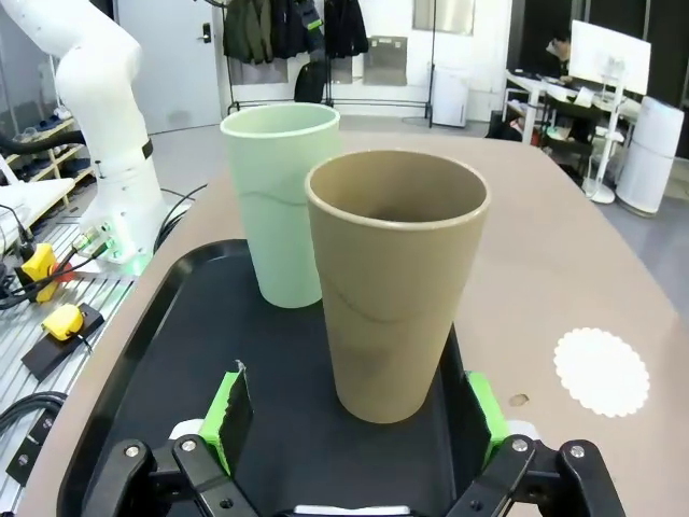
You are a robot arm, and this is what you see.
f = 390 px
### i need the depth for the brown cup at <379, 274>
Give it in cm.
15.5 centimetres

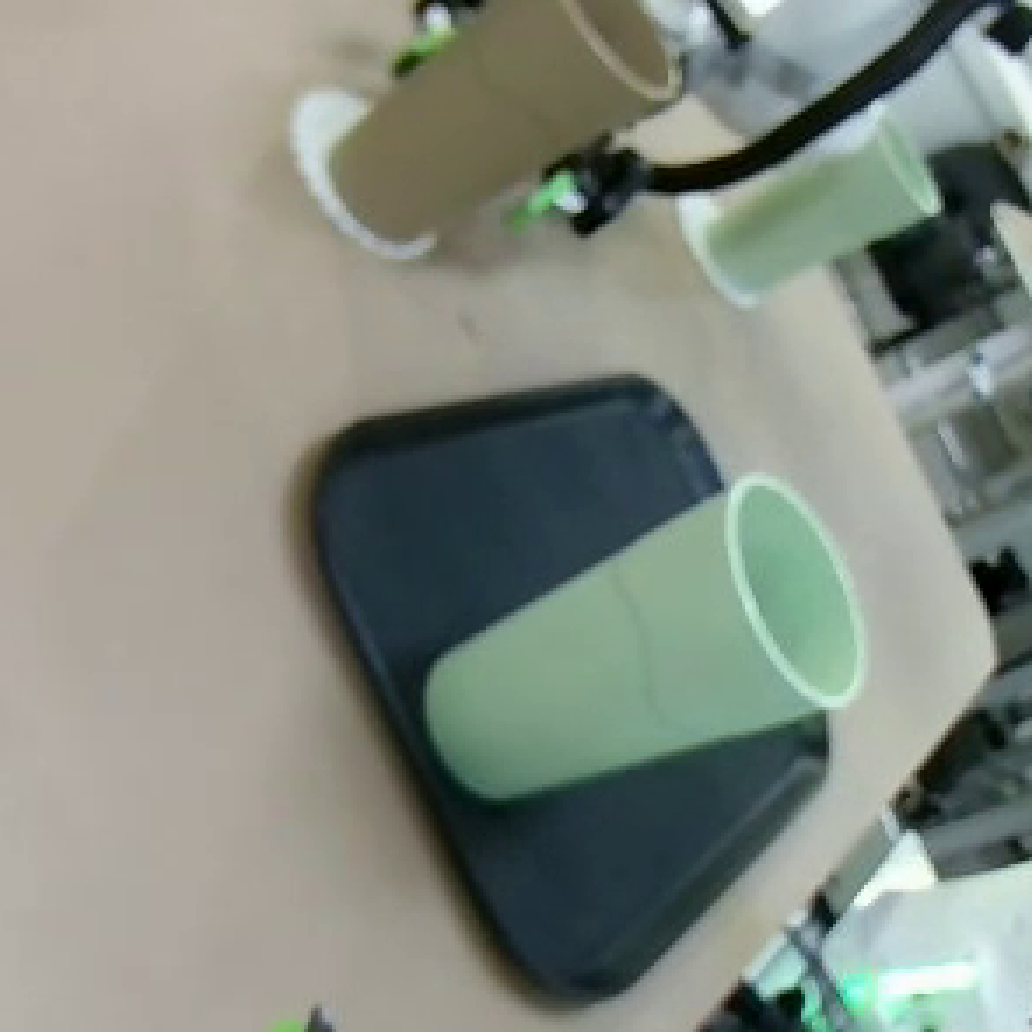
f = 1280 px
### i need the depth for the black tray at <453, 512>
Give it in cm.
56.9 centimetres

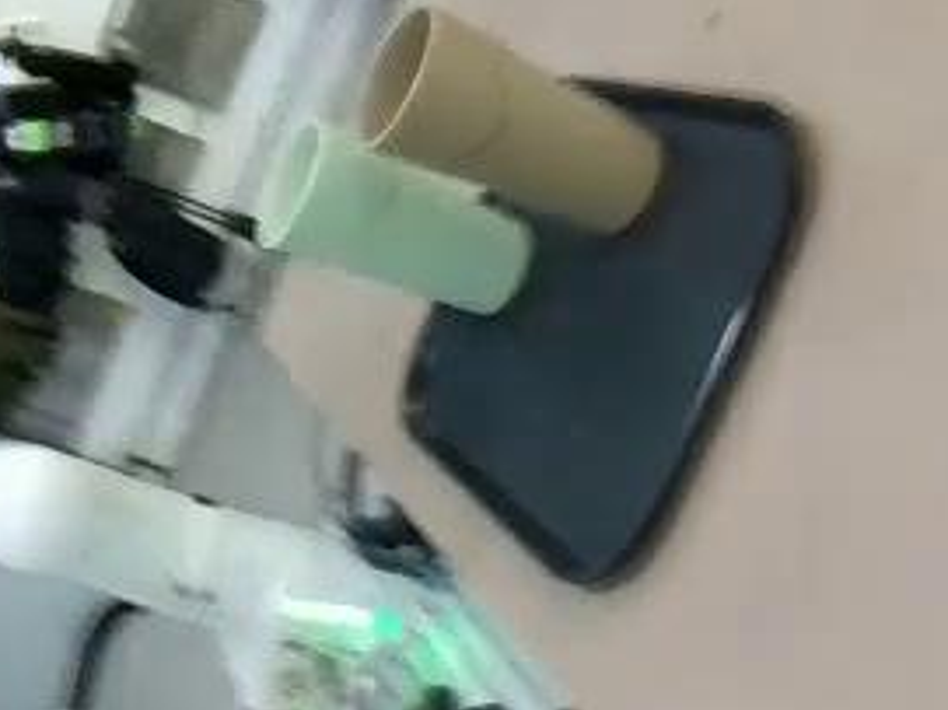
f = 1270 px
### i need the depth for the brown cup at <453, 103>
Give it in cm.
63.0 centimetres

